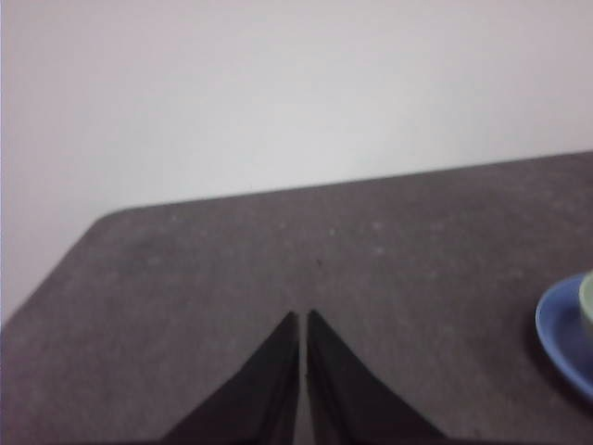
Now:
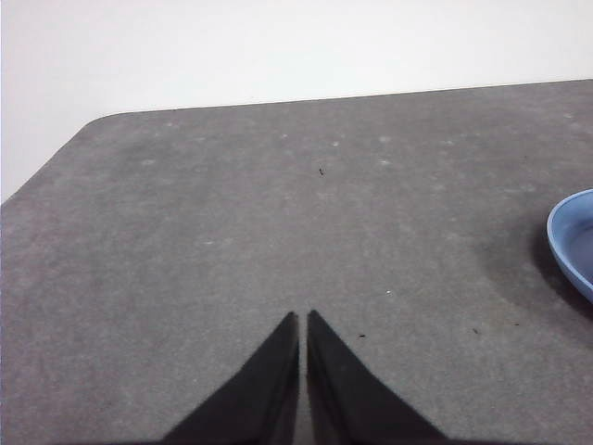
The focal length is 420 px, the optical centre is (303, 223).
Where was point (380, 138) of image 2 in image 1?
[374, 225]
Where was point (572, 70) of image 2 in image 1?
[549, 148]
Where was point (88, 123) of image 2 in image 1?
[96, 220]
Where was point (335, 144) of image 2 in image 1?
[332, 232]
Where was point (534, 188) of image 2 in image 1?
[522, 273]
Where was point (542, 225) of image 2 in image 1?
[531, 314]
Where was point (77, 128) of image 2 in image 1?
[86, 224]
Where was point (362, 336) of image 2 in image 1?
hidden
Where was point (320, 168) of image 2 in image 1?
[318, 259]
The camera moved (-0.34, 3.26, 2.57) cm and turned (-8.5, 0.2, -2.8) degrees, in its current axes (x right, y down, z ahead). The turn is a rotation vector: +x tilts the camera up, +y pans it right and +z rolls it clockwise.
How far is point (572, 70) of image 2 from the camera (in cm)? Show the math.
In image 1: (549, 148)
Lens distortion: small
Without the rotation = (549, 148) rotated by (8.5, -0.2, 2.8) degrees = (561, 94)
Parallax in y = 94 - 70 = 24 px
Pixels from centre = 94 - 223 = -129 px
Depth = (focal length * move down - pixels from centre * move ahead) / parallax = (420 * 3.26 - (-129) * 2.57) / 24 = (1369.2 - (-331.53)) / 24 = 1700.73 / 24 = 70.9 cm
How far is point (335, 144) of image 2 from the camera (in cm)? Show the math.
In image 1: (332, 232)
Lens distortion: small
Without the rotation = (332, 232) rotated by (8.5, -0.2, 2.8) degrees = (332, 171)
Parallax in y = 171 - 144 = 27 px
Pixels from centre = 171 - 223 = -52 px
Depth = (focal length * move down - pixels from centre * move ahead) / parallax = (420 * 3.26 - (-52) * 2.57) / 27 = (1369.2 - (-133.64)) / 27 = 1502.84 / 27 = 55.7 cm
